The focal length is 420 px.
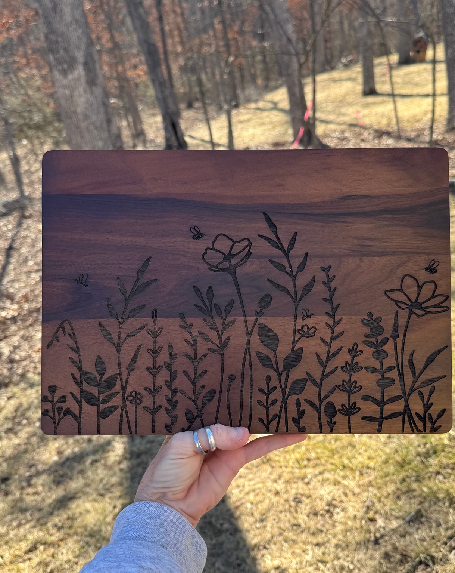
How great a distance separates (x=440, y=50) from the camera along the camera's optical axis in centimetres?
1566

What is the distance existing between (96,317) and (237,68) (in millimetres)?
20362

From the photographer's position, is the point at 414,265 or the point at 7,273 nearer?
the point at 414,265

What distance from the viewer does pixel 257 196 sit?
1373 mm

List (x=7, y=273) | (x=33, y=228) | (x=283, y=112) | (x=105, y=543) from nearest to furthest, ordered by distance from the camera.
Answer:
1. (x=105, y=543)
2. (x=7, y=273)
3. (x=33, y=228)
4. (x=283, y=112)

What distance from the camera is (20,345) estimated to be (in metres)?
3.86

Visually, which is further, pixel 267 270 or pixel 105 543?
pixel 105 543

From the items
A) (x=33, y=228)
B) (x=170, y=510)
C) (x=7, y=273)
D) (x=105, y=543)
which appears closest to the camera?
(x=170, y=510)

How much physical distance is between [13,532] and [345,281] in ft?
7.26

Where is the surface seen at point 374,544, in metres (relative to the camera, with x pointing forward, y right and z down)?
(1.91, 0.65, 1.14)

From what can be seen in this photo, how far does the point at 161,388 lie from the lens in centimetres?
140

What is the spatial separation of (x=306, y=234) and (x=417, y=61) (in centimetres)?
1602

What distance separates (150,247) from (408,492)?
173 centimetres

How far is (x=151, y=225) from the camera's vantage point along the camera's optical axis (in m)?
1.38

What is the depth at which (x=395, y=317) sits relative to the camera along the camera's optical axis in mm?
1361

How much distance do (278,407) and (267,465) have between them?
127 centimetres

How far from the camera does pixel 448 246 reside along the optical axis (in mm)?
1313

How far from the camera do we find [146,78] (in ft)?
60.8

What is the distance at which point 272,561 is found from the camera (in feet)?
6.50

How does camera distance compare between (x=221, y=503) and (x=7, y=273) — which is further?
(x=7, y=273)

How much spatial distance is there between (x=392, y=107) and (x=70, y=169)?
10.7m

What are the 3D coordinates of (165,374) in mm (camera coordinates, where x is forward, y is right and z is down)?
(1393, -199, 282)

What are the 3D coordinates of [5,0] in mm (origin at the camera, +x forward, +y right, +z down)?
(10717, -5660, -7268)
